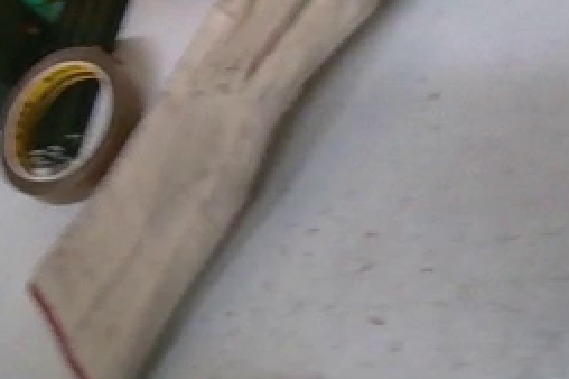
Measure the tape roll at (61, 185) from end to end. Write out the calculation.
Actual size ≈ 9.7 cm
Edge pixels: (25, 191), (107, 54)
Apparent size = √((107 − 25)² + (191 − 54)²) = 160 px
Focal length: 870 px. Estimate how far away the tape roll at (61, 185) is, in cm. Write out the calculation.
Distance = focal length × actual size ÷ apparent size = 870 × 9.7 ÷ 160 = 52.7 cm
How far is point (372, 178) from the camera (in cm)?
38.8
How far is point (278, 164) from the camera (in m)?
0.432
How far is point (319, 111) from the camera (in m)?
0.430
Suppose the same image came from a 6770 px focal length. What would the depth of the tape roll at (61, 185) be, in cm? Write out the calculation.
Distance = focal length × actual size ÷ apparent size = 6770 × 9.7 ÷ 160 = 410.4 cm
